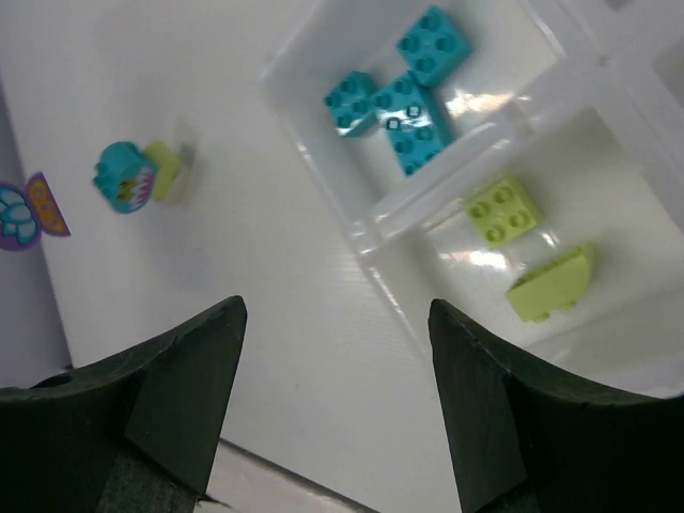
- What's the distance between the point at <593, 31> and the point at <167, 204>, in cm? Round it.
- about 43 cm
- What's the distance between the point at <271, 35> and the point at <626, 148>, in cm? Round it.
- about 27 cm
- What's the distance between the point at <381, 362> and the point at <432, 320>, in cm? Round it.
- about 21 cm
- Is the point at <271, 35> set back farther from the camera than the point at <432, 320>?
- yep
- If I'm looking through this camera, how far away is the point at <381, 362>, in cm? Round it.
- about 34 cm
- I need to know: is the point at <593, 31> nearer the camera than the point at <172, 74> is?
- yep
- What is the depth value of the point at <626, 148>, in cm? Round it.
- about 15 cm
